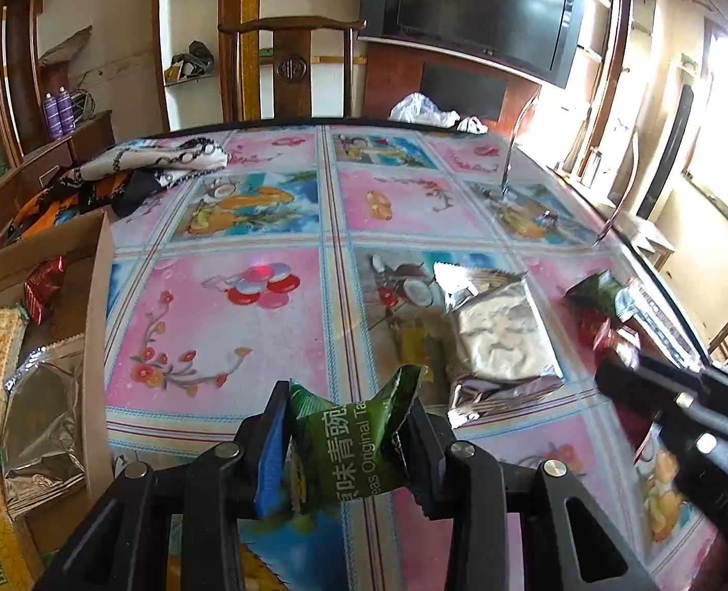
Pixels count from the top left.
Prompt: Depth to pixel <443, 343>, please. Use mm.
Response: Estimated at 175 millimeters.

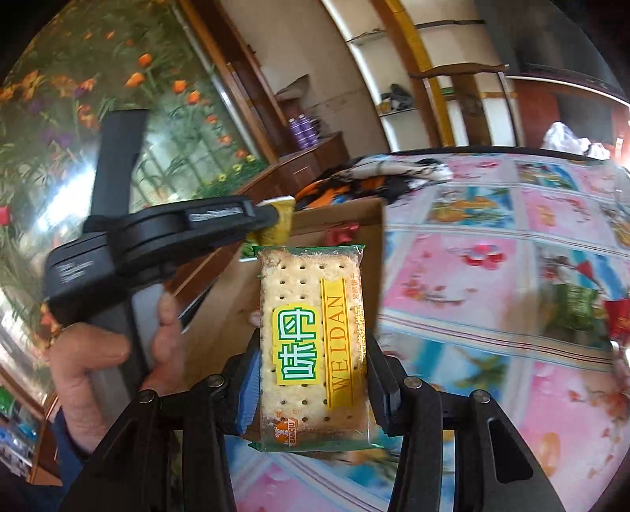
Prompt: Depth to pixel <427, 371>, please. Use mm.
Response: Estimated at 152 millimeters.

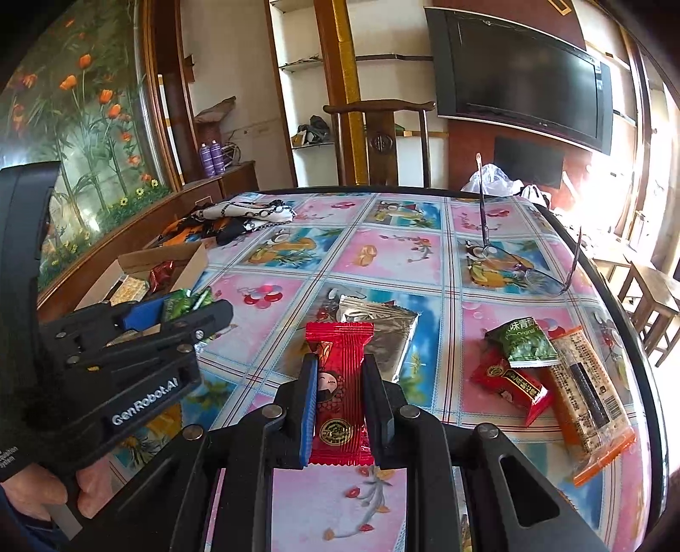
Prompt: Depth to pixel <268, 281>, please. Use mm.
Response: Estimated at 307 millimeters.

